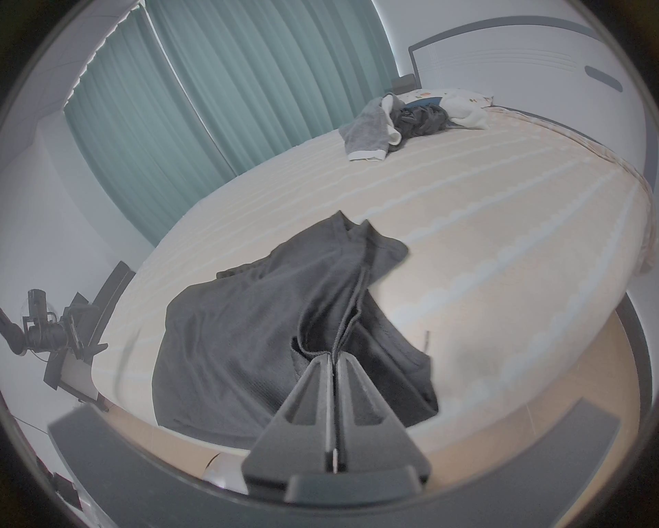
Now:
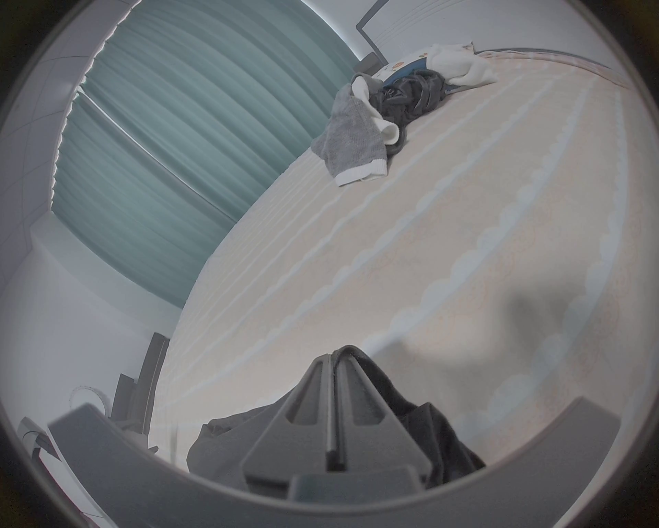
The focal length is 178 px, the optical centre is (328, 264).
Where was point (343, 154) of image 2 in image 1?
[360, 140]
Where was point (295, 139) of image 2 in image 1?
[317, 121]
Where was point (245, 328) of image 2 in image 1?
[257, 226]
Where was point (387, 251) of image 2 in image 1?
[371, 189]
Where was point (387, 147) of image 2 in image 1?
[389, 146]
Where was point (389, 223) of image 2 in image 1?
[376, 179]
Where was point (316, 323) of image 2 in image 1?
[322, 215]
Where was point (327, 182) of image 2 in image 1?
[342, 156]
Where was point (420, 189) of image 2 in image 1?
[399, 169]
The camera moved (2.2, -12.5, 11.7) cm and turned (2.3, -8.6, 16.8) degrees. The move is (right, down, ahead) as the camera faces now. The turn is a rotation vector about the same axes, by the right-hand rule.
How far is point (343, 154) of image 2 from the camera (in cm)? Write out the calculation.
In image 1: (360, 140)
Lens distortion: too large to triangulate
Estimated depth ≈ 27.1 cm
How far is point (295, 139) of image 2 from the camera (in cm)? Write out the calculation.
In image 1: (317, 121)
Lens distortion: too large to triangulate
Estimated depth ≈ 122.0 cm
